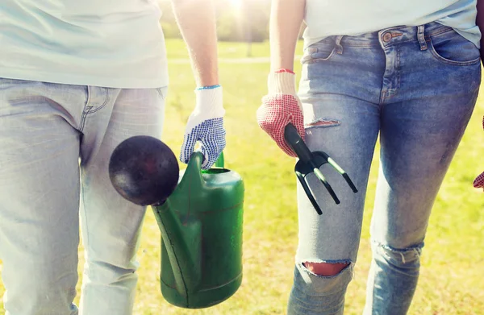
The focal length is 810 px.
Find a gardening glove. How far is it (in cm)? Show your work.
Position in the image: (281, 109)
Opposite edges: (280, 70), (285, 153)
Apparent size = √((285 − 280)² + (153 − 70)²) = 83 px
Physical size ≈ 16.4 cm
Depth = focal length × physical size ÷ apparent size = 810 × 16.4 ÷ 83 = 160.0 cm
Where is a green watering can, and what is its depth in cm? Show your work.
Position in the image: (202, 236)
Opposite edges: (194, 307), (202, 155)
Apparent size = √((202 − 194)² + (307 − 155)²) = 152 px
Physical size ≈ 30.4 cm
Depth = focal length × physical size ÷ apparent size = 810 × 30.4 ÷ 152 = 162.0 cm
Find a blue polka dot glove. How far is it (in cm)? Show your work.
Position in the image: (205, 127)
Opposite edges: (202, 167), (213, 88)
Apparent size = √((213 − 202)² + (167 − 88)²) = 80 px
Physical size ≈ 17.0 cm
Depth = focal length × physical size ÷ apparent size = 810 × 17.0 ÷ 80 = 172.1 cm
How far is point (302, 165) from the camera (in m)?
1.564
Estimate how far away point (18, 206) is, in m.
1.453
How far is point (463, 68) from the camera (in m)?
1.586
